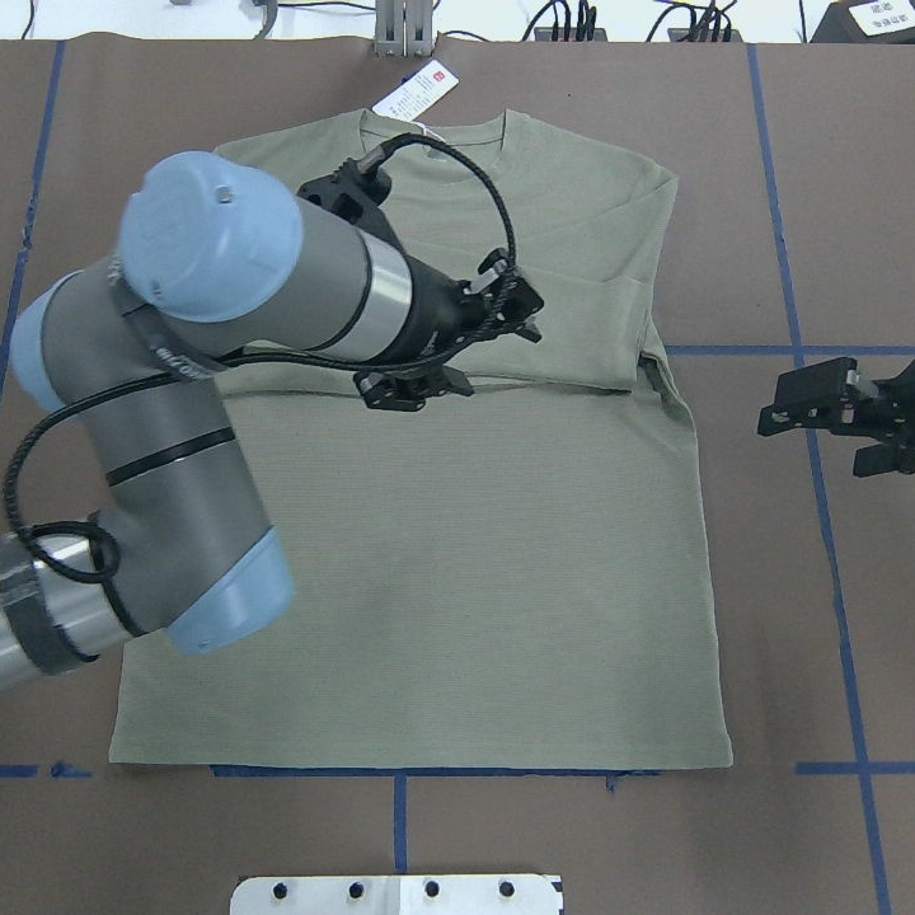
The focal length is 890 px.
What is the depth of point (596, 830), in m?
0.74
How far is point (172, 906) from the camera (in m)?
0.72
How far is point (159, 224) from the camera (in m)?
0.41
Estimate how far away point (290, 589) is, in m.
0.51
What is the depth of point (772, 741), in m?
0.77
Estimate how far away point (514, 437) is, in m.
0.86
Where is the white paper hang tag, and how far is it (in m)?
(426, 85), 1.017 m
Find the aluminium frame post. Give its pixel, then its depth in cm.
(404, 28), 98.9 cm
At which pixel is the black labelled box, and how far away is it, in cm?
(863, 22), 110.6 cm
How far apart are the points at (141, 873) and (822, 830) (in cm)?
56.5
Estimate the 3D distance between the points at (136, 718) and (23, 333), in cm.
40.1
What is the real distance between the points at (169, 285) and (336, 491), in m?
0.46
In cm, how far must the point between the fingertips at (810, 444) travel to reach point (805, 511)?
19.2
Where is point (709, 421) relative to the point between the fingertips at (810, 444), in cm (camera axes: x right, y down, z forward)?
-1.2, -2.5, 20.1
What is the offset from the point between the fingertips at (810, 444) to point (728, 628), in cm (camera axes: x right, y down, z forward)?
-2.0, 16.4, 12.3
